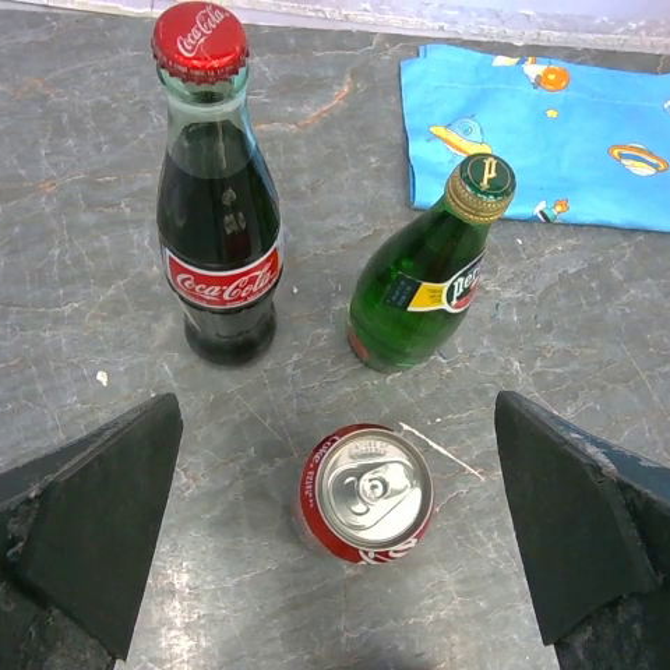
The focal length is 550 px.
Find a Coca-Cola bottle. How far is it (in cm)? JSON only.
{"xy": [218, 205], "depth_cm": 20.8}
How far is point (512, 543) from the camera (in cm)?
35.7
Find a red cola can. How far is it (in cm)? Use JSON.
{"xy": [367, 487], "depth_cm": 24.3}
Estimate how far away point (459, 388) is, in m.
0.39
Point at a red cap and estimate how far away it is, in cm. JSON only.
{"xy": [200, 42], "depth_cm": 15.4}
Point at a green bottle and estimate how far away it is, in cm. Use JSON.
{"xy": [413, 292], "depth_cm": 28.4}
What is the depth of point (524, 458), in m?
0.12
